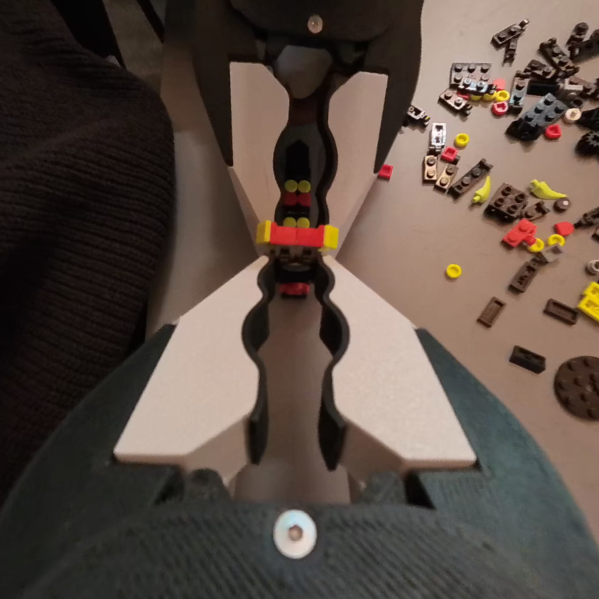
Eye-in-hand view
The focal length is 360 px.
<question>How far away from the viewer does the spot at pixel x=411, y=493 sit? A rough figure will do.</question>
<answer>The estimated depth of the spot at pixel x=411, y=493 from the camera is 6 cm.</answer>
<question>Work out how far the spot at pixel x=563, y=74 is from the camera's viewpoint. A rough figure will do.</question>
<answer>The spot at pixel x=563, y=74 is at a depth of 22 cm.</answer>
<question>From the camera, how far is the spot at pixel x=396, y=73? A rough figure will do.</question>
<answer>In camera coordinates, the spot at pixel x=396, y=73 has a depth of 15 cm.</answer>
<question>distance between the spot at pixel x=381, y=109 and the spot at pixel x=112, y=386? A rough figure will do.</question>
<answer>From the spot at pixel x=381, y=109 to the spot at pixel x=112, y=386 it is 15 cm.</answer>
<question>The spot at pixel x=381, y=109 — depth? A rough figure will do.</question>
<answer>The scene depth at the spot at pixel x=381, y=109 is 15 cm.</answer>
